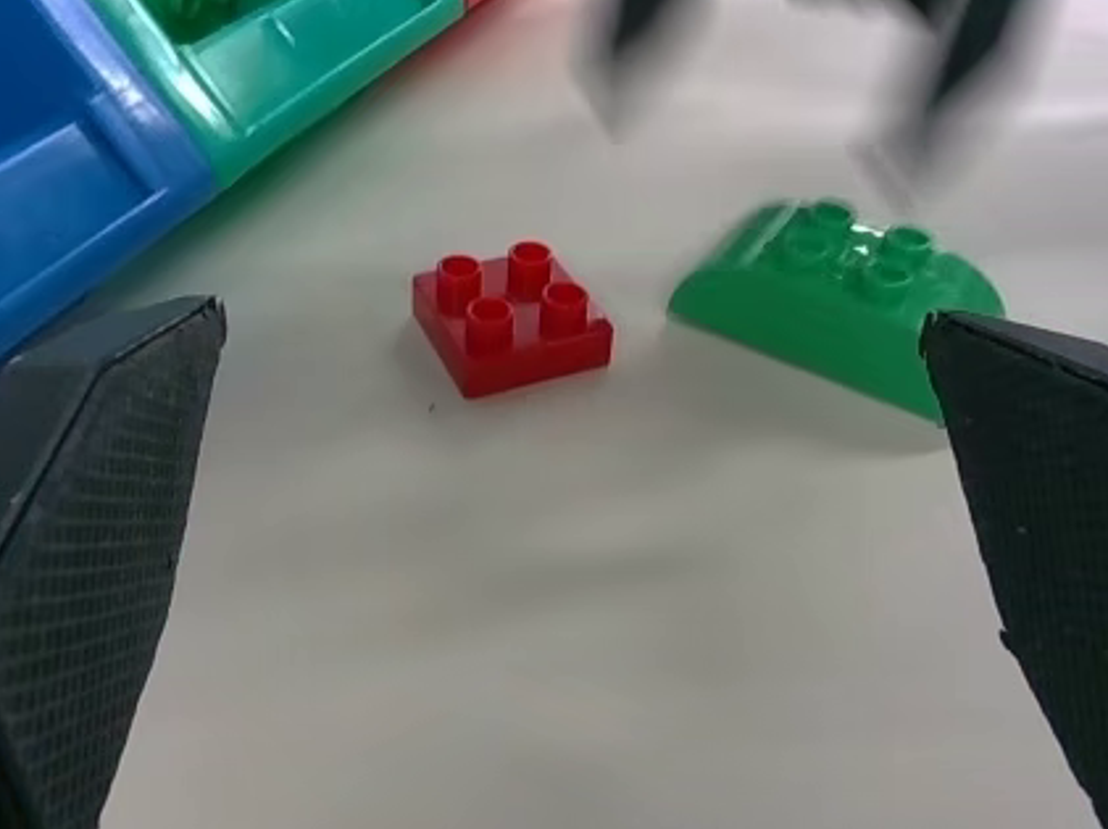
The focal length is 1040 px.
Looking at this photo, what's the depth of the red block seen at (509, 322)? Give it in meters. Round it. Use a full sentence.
From the lens, the red block seen at (509, 322) is about 0.19m away.
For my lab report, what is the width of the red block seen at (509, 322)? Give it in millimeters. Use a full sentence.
To fit around the red block seen at (509, 322), the fingers should spread 32mm.
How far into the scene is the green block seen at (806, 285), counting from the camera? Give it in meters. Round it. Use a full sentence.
The green block seen at (806, 285) lies at roughly 0.20m from the camera.
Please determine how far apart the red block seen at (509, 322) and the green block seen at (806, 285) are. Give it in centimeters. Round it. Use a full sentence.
Going straight from the red block seen at (509, 322) to the green block seen at (806, 285) covers 6cm.
